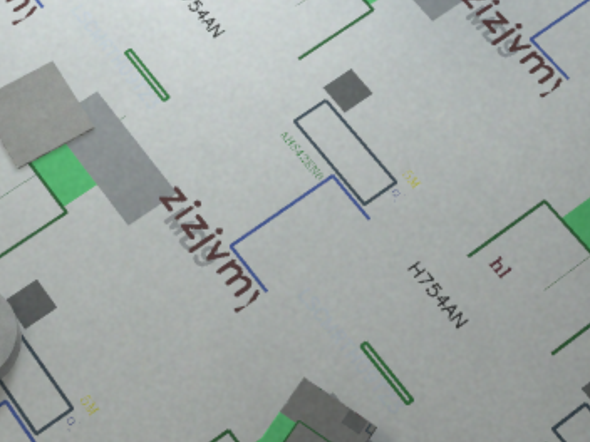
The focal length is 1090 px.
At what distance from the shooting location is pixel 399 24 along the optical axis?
0.720m

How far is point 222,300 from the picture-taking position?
0.642 metres

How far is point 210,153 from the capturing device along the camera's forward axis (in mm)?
676

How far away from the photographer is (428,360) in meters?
0.640
